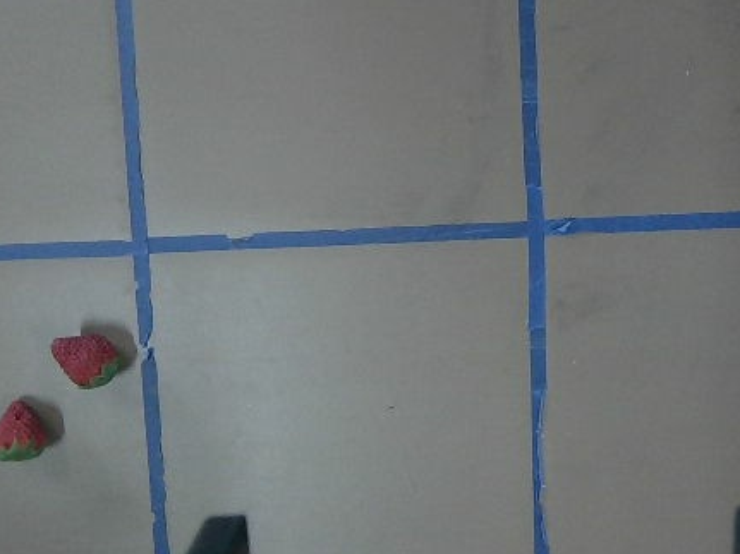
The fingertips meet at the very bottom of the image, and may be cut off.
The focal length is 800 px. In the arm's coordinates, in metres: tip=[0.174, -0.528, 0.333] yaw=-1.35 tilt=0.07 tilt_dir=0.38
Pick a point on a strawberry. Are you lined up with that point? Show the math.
Strawberry: pixel (86, 359)
Where the gripper would land: (459, 320)
Error right in the picture ≈ -0.222 m
Error up in the picture ≈ -0.015 m
Picture right, in the arm's axes = (cos(yaw), sin(yaw)) = (cos(-1.35), sin(-1.35)) = (0.219, -0.976)
Picture up, in the arm's axes = (-sin(yaw), cos(yaw)) = (0.976, 0.219)
Move = error right × picture right + error up × picture up = -0.222 × (0.219, -0.976) + (-0.015) × (0.976, 0.219) = (-0.063, 0.213) m
Target = tip + move = (0.174, -0.528) + (-0.063, 0.213) = (0.111, -0.315) m
Length of the move = √((-0.063)² + 0.213²) = 0.222 m
Lined up (within 0.02 m)? 0.222 ≥ 0.02, so no
